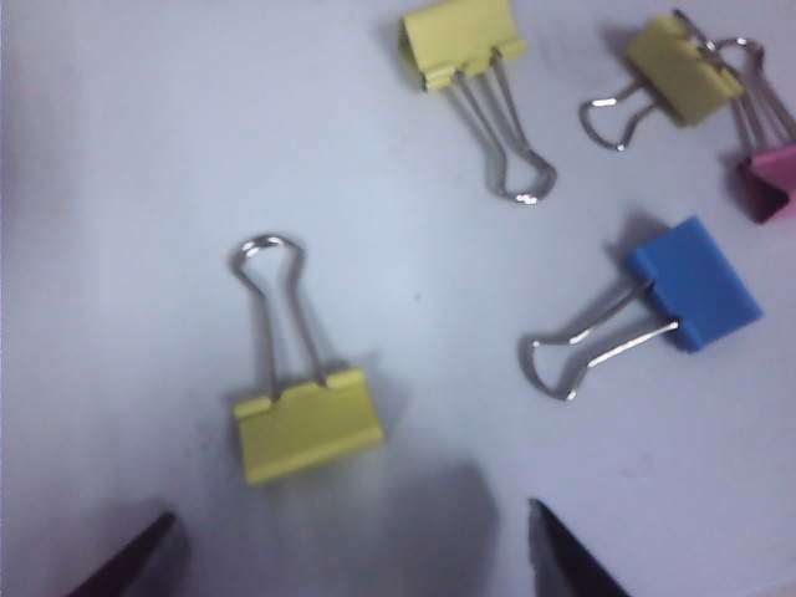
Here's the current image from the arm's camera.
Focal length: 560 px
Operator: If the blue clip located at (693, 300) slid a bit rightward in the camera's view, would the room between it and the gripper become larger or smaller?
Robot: larger
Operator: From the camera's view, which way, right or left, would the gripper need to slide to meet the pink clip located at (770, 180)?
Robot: right
